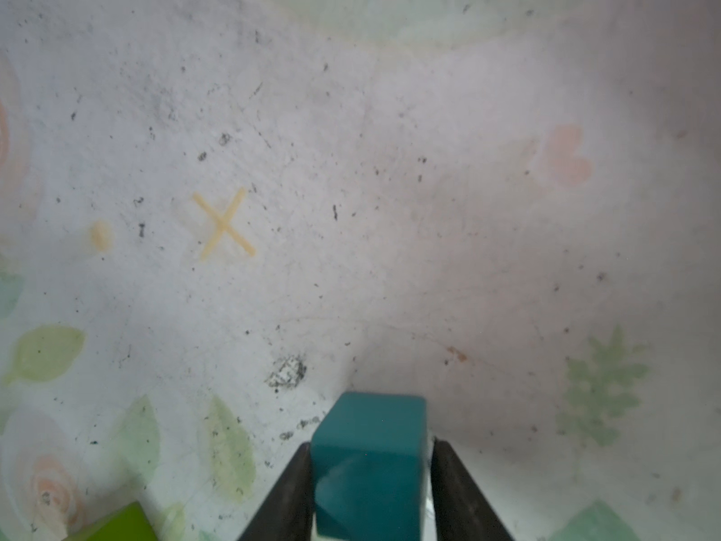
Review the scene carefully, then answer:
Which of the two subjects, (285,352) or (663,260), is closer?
(663,260)

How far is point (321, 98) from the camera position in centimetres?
10.7

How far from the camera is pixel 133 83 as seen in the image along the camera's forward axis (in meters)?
0.13

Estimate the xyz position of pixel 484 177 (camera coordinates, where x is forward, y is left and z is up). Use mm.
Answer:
(94, -39, 26)

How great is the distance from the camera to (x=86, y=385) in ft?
0.49

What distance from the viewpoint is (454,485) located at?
0.07 m

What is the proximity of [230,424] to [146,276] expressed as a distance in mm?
69

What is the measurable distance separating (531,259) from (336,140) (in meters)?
0.07

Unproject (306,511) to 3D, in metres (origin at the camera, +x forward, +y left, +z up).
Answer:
(0.076, 0.014, -0.058)

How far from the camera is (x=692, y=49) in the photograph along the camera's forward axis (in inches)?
3.06

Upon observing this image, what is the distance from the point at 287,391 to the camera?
0.388ft

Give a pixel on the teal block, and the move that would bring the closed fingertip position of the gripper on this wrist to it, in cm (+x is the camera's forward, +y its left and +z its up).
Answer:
[369, 487], offset (-1.5, 0.1, 0.2)

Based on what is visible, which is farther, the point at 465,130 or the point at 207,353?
the point at 207,353

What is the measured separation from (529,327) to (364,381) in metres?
0.06

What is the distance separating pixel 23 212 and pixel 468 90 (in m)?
0.20

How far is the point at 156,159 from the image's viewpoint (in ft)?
0.42

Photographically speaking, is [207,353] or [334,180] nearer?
[334,180]

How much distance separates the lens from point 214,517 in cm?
13.3
